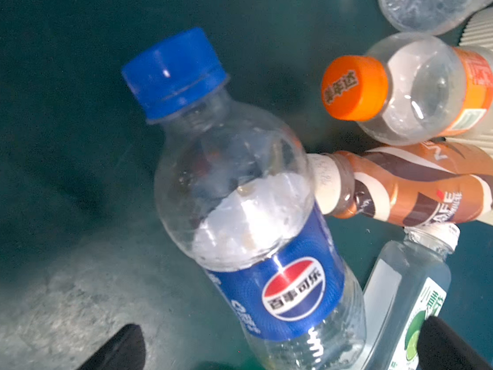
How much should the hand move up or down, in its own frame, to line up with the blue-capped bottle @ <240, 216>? 1.1 inches up
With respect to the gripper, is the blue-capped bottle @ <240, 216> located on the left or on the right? left
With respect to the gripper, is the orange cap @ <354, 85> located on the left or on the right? right
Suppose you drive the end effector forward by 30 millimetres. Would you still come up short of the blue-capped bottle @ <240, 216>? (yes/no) no
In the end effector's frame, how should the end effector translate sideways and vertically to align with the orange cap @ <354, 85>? 1.5 inches right; 2.1 inches up
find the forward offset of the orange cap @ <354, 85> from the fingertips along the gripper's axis approx. 3.0 inches
